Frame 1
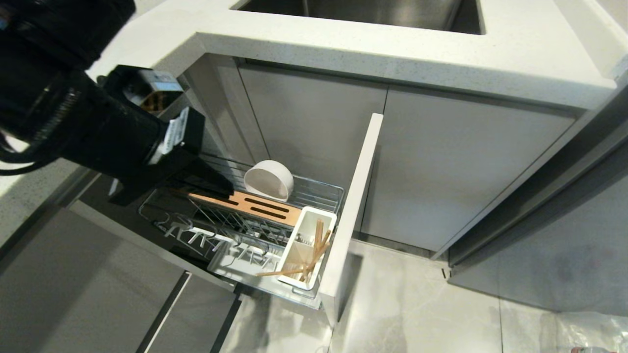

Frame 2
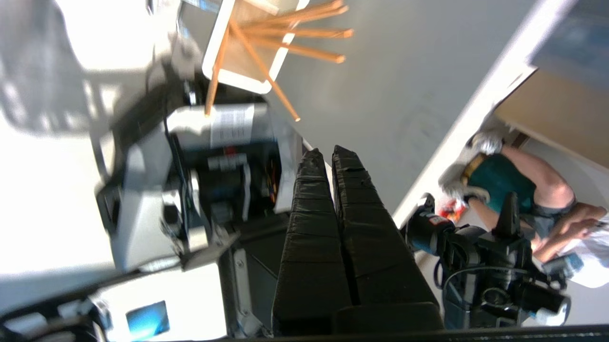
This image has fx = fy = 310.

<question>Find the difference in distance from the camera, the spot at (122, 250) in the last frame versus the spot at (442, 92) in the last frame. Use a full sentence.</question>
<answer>The spot at (122, 250) in the last frame is more remote from the camera than the spot at (442, 92) in the last frame by 0.577 m.</answer>
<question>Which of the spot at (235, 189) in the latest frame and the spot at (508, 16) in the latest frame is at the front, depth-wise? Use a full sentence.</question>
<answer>For the spot at (235, 189) in the latest frame versus the spot at (508, 16) in the latest frame, closer to the camera is the spot at (508, 16) in the latest frame.</answer>
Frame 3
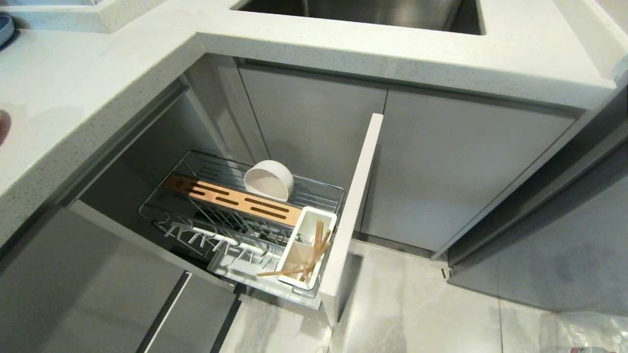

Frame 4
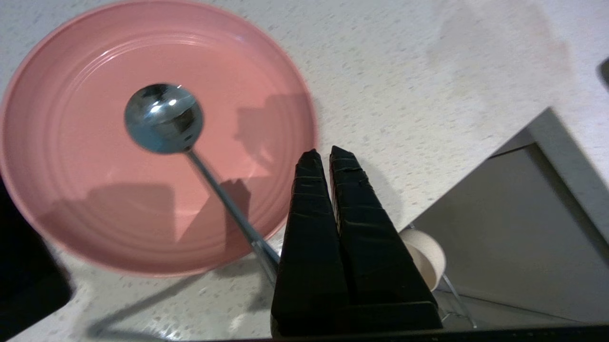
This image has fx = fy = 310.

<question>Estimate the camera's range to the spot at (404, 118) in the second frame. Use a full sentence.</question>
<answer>Along the camera's viewing axis, the spot at (404, 118) in the second frame is 0.246 m out.</answer>
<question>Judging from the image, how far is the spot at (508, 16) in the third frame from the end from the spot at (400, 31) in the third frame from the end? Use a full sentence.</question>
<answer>distance from the spot at (508, 16) in the third frame from the end to the spot at (400, 31) in the third frame from the end is roughly 0.083 m</answer>
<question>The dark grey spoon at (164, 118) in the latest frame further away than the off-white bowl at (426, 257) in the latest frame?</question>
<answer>no</answer>
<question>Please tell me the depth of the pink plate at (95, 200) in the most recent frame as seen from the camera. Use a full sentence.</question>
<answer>Seen from the camera, the pink plate at (95, 200) in the most recent frame lies at a depth of 0.214 m.</answer>
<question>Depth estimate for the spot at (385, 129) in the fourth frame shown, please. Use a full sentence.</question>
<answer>Measured from the camera, the spot at (385, 129) in the fourth frame shown is 0.273 m away.</answer>
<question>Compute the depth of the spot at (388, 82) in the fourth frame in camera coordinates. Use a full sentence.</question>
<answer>Looking through the camera, the spot at (388, 82) in the fourth frame is about 0.286 m away.</answer>
